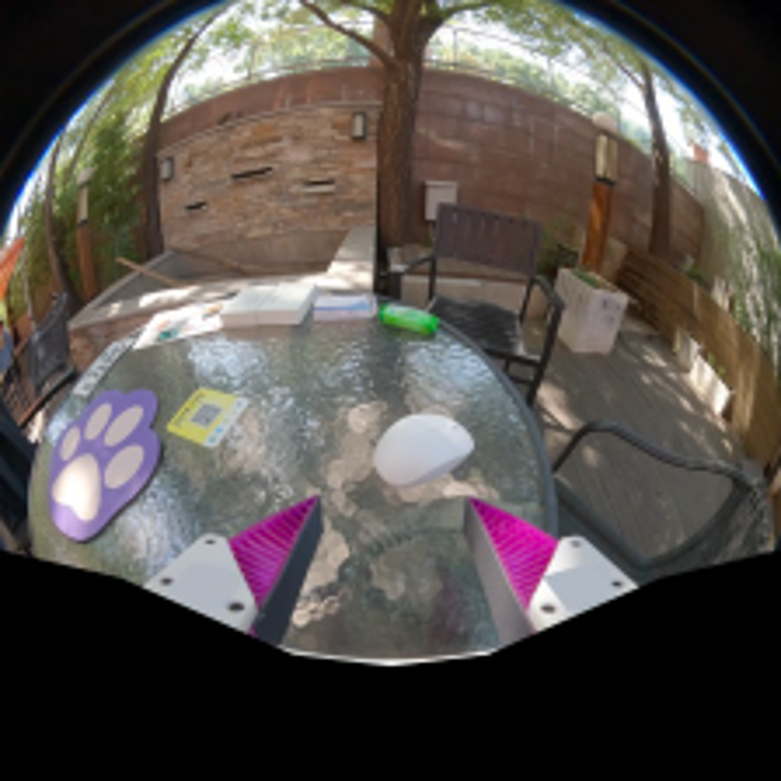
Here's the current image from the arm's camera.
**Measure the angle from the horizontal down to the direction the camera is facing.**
Approx. 40°

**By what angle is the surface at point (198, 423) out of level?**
Approx. 0°

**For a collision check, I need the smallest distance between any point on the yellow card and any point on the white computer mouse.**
Approx. 16.5 centimeters

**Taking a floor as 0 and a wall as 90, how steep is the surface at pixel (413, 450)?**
Approx. 38°

